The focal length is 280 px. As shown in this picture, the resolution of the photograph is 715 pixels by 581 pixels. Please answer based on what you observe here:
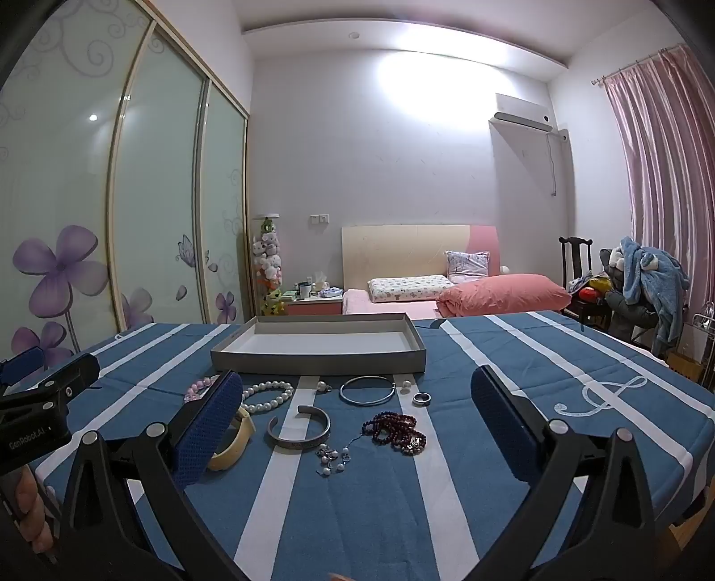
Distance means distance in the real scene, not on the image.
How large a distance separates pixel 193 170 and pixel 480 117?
2.692 metres

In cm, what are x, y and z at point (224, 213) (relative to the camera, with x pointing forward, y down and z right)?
(192.5, -59.5, -104.2)

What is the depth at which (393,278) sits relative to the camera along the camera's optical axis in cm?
234.0

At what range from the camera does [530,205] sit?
2.405 m

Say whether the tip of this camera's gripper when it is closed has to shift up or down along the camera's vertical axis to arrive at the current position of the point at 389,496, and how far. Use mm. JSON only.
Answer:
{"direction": "down", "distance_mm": 123}

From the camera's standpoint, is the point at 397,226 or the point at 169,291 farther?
the point at 397,226

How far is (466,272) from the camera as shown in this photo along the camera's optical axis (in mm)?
2289

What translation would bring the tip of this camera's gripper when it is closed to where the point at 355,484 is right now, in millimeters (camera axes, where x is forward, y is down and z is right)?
(54, 121, -3)

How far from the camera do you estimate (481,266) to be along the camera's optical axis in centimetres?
230.3

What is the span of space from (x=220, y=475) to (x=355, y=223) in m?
2.371

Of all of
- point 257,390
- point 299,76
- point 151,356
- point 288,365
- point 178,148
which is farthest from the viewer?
point 299,76

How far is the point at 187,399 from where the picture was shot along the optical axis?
286mm

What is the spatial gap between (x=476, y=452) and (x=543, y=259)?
3005 mm

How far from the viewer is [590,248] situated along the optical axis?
6.668 ft

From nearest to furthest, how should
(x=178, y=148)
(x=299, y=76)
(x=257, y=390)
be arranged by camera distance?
(x=257, y=390)
(x=178, y=148)
(x=299, y=76)

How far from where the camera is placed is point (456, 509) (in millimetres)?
145

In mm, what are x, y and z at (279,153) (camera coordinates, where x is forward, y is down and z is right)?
(2308, -1293, -739)

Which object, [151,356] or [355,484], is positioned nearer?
[355,484]

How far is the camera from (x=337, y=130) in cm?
228.6

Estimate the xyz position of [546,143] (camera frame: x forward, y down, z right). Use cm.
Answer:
(229.0, -169.4, 218.3)

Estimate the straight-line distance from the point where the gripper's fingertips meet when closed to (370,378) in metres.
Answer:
0.253

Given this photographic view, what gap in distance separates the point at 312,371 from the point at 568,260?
9.208ft

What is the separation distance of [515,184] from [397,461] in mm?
2967

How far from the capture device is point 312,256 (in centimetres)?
246.0

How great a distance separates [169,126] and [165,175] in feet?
1.027

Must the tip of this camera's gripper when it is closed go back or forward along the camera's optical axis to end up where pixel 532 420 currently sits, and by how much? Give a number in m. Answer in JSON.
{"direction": "back", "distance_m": 0.067}
